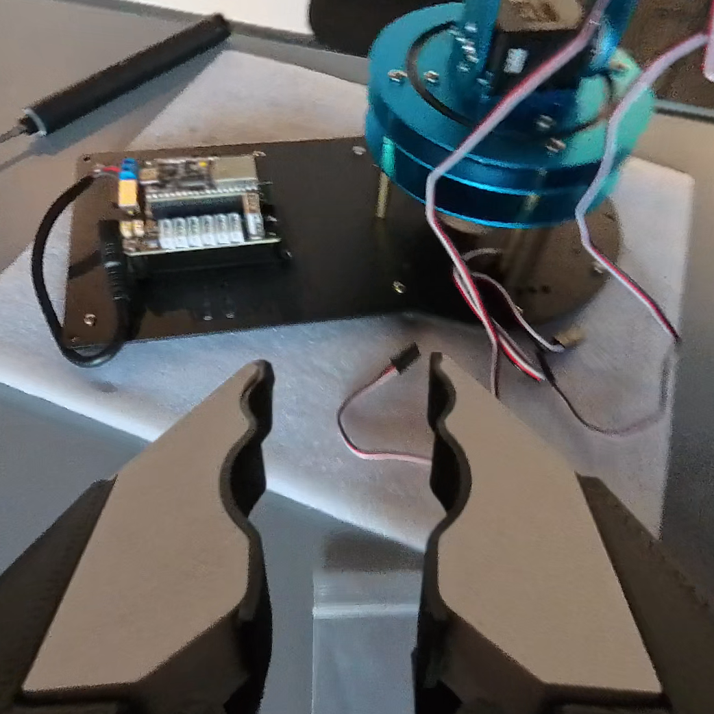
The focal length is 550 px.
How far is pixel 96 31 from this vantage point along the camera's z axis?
0.407m

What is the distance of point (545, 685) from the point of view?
0.059m

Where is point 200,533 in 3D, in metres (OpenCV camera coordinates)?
(-0.024, 0.027, 0.080)

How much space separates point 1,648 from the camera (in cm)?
6.3

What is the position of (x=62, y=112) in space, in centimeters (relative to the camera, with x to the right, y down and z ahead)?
(-17.1, -13.9, 33.6)

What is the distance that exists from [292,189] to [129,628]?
26.9cm

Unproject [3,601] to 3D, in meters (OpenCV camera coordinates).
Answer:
(-0.047, 0.033, 0.069)

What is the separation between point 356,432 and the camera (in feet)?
0.751

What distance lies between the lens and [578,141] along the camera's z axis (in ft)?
0.740

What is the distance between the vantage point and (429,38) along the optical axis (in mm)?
266

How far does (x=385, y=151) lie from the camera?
0.248m

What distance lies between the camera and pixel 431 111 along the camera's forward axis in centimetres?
23.1

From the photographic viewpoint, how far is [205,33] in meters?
0.394
